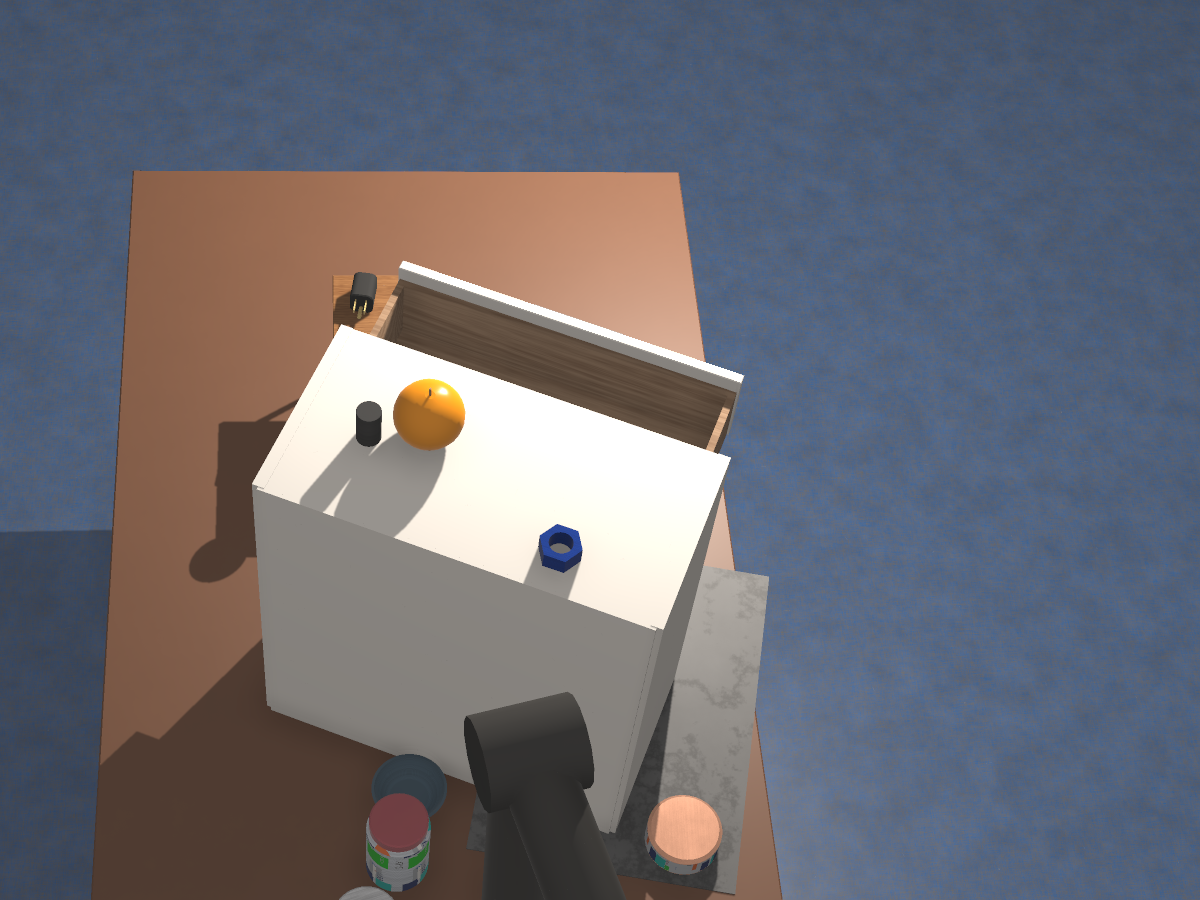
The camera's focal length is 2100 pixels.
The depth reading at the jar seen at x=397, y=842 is 2.22 m.
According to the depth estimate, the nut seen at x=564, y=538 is 2.04 m from the camera.
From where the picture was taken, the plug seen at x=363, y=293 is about 2.51 m away.
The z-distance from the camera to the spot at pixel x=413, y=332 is 2.32 m.
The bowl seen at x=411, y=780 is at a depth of 2.39 m.
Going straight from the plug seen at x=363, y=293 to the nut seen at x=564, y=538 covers 0.60 m.
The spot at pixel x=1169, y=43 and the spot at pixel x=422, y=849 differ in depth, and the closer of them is the spot at pixel x=422, y=849.
